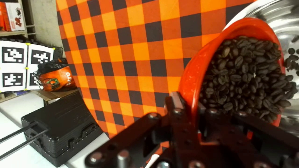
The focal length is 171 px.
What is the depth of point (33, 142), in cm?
138.5
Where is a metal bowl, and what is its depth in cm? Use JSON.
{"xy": [286, 25], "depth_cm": 24.6}
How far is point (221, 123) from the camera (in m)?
0.105
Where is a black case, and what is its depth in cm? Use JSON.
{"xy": [58, 126], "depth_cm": 131.6}
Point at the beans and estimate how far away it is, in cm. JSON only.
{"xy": [242, 77], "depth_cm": 18.6}
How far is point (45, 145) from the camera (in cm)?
128.5
